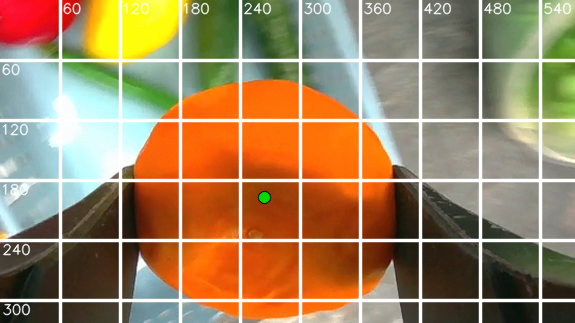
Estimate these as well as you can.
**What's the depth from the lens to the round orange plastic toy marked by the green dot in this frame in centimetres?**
The camera is 11.4 centimetres from the round orange plastic toy marked by the green dot.

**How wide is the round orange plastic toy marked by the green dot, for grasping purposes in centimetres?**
Around 7.1 centimetres, I'd say.

